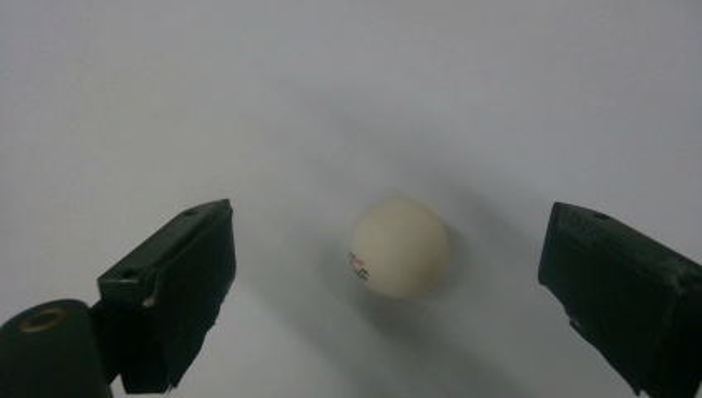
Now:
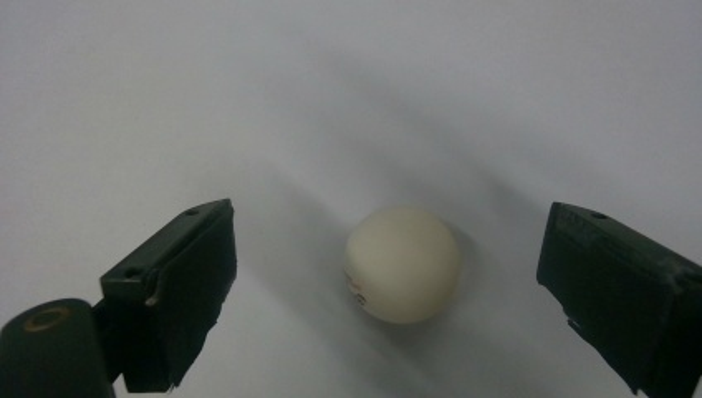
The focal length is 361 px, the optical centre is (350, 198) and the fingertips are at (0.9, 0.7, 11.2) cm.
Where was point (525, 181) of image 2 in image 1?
[514, 184]
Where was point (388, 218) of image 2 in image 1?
[386, 208]
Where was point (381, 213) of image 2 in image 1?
[379, 204]
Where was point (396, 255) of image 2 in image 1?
[394, 236]
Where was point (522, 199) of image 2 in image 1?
[515, 200]
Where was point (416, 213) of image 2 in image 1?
[411, 203]
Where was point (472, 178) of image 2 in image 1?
[464, 180]
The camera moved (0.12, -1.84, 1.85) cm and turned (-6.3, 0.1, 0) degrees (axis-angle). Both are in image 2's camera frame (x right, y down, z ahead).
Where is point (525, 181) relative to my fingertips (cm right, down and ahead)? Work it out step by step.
Same point in image 1: (514, 184)
Lens distortion: small
Corrected for the turn = (514, 184) rotated by (6.3, -0.1, 0) degrees = (515, 144)
Disparity in y = 144 - 181 = -37 px
Pixels from centre = 144 - 198 = -54 px
Depth = (focal length · move down - pixels from centre · move ahead) / disparity = (361 · (-1.84) - (-54) · 1.85) / (-37) = (-664.24 - (-99.9)) / (-37) = -564.34 / (-37) = 15.3 cm
Right of the camera = (x - centre x) · depth / focal length = (525 - 350) · 15.3 / 361 = 7.4 cm
Down from the camera = (y - centre y) · depth / focal length = (181 - 198) · 15.3 / 361 = -0.7 cm
From the fingertips = (right, down, depth) - fingertips = (7.4, -0.7, 15.3) - (0.9, 0.7, 11.2) = (6.5, -1.4, 4.1) cm
Between the fingers? no
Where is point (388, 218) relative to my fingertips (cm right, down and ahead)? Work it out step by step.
Same point in image 1: (386, 208)
Lens distortion: small
Corrected for the turn = (386, 208) rotated by (6.3, -0.1, 0) degrees = (385, 168)
Disparity in y = 168 - 218 = -50 px
Pixels from centre = 168 - 198 = -30 px
Depth = (focal length · move down - pixels from centre · move ahead) / disparity = (361 · (-1.84) - (-30) · 1.85) / (-50) = (-664.24 - (-55.5)) / (-50) = -608.74 / (-50) = 12.2 cm
Right of the camera = (x - centre x) · depth / focal length = (388 - 350) · 12.2 / 361 = 1.3 cm
Down from the camera = (y - centre y) · depth / focal length = (218 - 198) · 12.2 / 361 = 0.7 cm
From the fingertips = (right, down, depth) - fingertips = (1.3, 0.7, 12.2) - (0.9, 0.7, 11.2) = (0.4, 0.0, 1.0) cm
Between the fingers? maybe
